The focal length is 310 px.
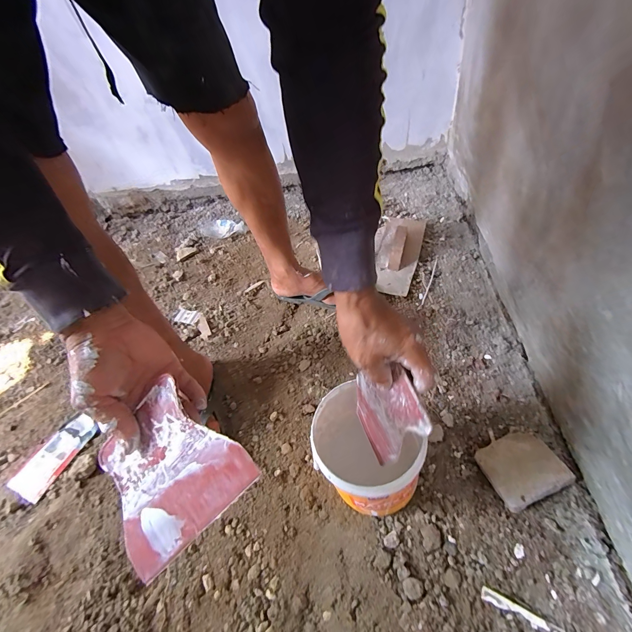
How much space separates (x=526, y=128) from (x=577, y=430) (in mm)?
507

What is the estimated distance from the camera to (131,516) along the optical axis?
295mm

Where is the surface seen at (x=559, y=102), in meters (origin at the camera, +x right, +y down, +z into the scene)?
(0.355, -0.311, 0.446)

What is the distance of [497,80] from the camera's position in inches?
25.58

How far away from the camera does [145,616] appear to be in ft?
1.449

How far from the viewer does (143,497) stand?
0.957ft

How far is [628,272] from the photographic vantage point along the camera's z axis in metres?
0.341

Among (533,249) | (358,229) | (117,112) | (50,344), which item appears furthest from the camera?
(117,112)

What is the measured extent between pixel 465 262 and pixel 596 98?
43.9 cm

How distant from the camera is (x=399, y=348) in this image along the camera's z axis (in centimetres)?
31.5

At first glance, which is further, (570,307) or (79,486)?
(79,486)

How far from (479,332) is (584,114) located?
39.7 cm

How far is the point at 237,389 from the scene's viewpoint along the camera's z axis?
681 millimetres

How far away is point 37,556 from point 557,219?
0.996m

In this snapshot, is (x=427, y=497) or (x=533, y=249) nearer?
(x=427, y=497)

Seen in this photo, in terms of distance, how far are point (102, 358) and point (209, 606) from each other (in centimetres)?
41.3

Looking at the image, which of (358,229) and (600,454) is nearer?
(358,229)

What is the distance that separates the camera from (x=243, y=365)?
712 millimetres

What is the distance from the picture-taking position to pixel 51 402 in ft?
2.376

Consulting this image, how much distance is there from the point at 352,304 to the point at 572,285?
13.70 inches

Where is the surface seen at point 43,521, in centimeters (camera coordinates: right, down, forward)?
(-48.3, 36.3, 54.3)

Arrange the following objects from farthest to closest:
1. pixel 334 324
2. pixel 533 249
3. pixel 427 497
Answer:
pixel 334 324 → pixel 533 249 → pixel 427 497

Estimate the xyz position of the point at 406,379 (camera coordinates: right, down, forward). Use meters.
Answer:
(0.100, 0.070, 0.340)
